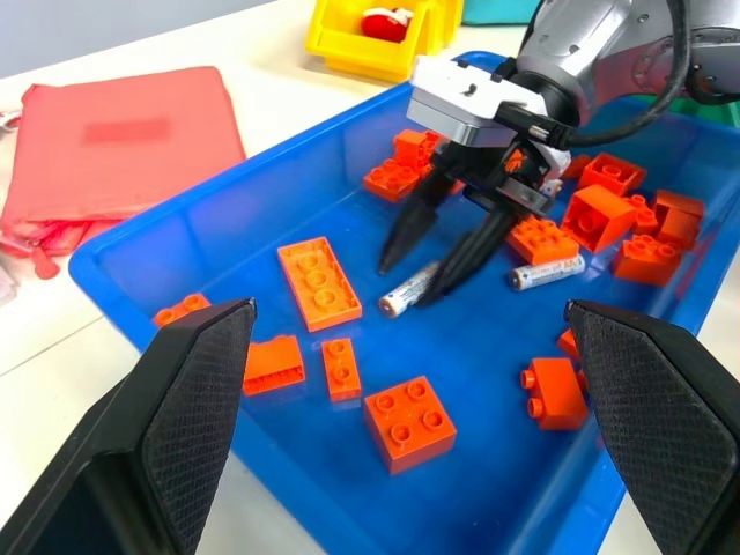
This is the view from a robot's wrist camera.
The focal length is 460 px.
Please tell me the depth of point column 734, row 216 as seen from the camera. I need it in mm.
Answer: It's roughly 240mm from the lens.
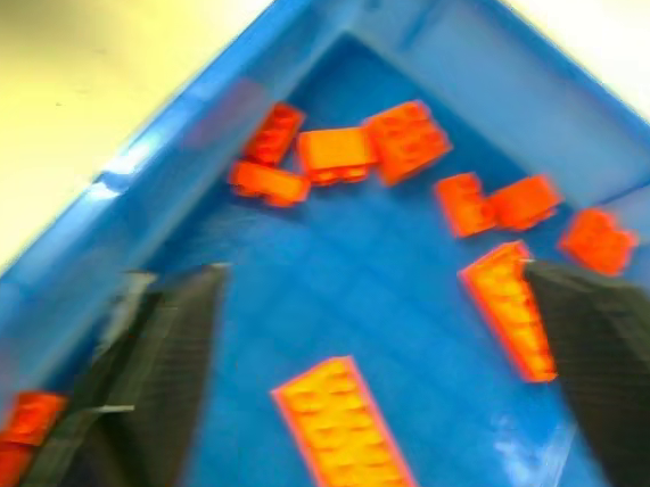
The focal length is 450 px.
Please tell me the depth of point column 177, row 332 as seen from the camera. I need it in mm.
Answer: It's roughly 69mm from the lens.
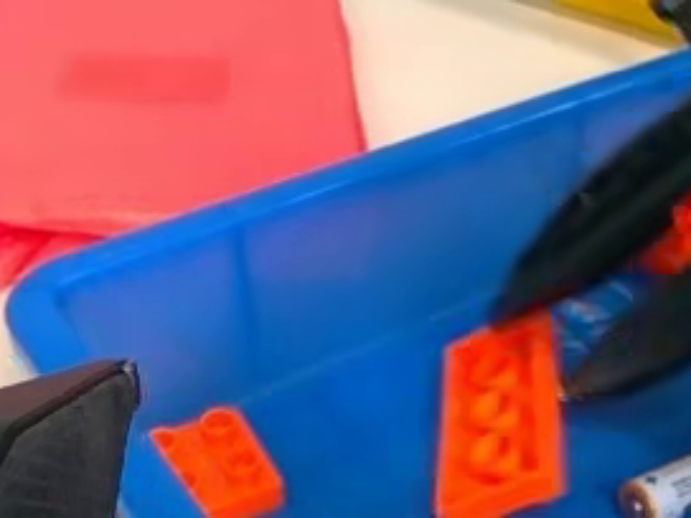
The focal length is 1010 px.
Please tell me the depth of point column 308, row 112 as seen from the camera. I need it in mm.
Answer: It's roughly 404mm from the lens.
